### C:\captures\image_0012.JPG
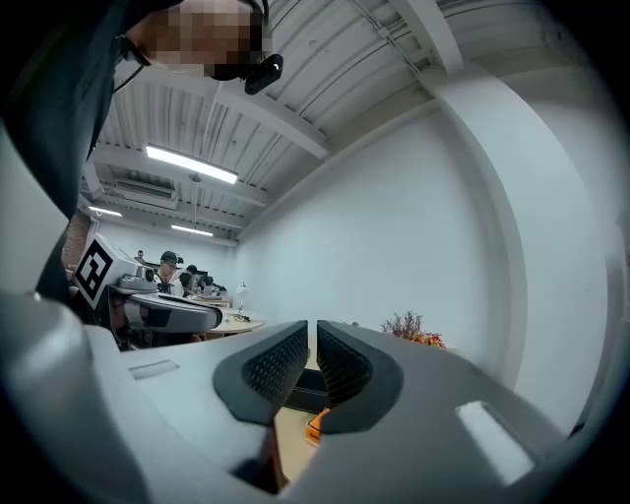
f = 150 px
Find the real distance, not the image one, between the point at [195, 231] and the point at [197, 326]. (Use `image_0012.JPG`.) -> 5.0 m.
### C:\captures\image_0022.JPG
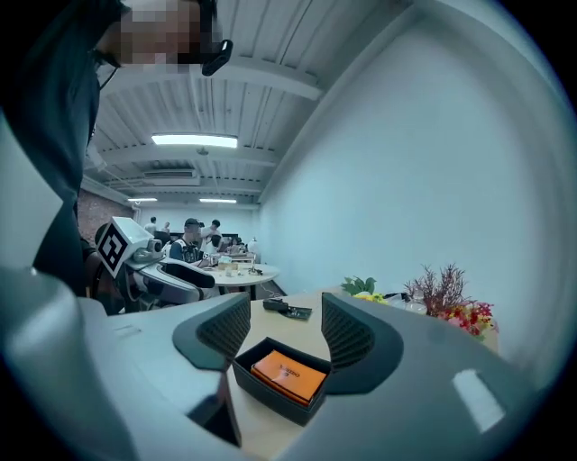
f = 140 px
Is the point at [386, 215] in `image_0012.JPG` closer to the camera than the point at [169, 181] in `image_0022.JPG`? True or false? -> True.
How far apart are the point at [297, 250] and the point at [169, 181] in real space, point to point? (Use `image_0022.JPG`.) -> 3.9 m.
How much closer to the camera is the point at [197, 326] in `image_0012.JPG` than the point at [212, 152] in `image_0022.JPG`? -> 2.1 m.
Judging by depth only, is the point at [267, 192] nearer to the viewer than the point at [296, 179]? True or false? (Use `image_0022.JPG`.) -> False.
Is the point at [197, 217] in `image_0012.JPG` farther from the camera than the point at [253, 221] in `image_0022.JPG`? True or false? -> False.
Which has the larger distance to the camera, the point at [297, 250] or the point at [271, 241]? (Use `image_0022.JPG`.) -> The point at [271, 241].
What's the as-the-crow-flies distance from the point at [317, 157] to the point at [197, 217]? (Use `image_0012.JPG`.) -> 3.7 m.
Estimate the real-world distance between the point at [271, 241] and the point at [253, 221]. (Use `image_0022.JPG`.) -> 1.8 m.
